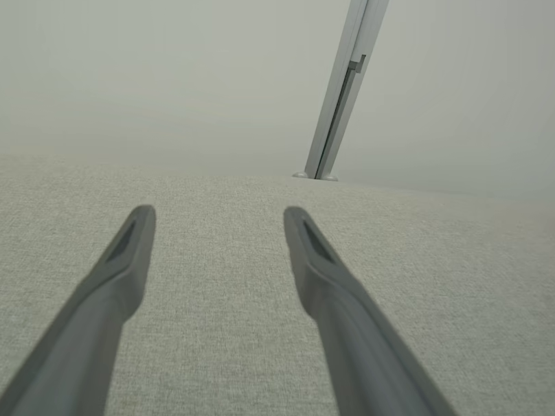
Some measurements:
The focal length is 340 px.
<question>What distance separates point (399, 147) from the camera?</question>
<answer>Roughly 791 mm.</answer>
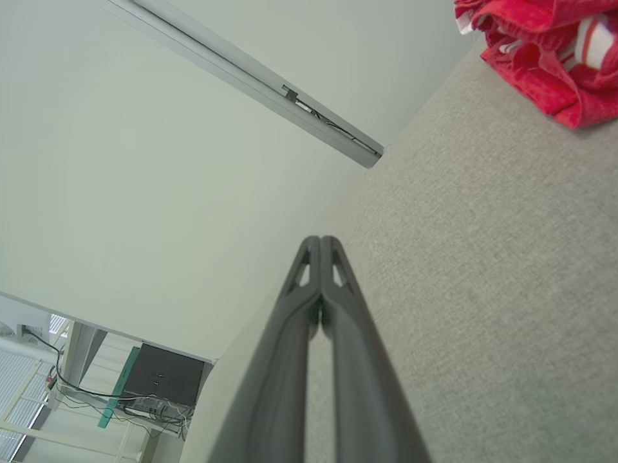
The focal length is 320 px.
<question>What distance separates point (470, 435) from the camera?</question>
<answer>Roughly 160 mm.</answer>
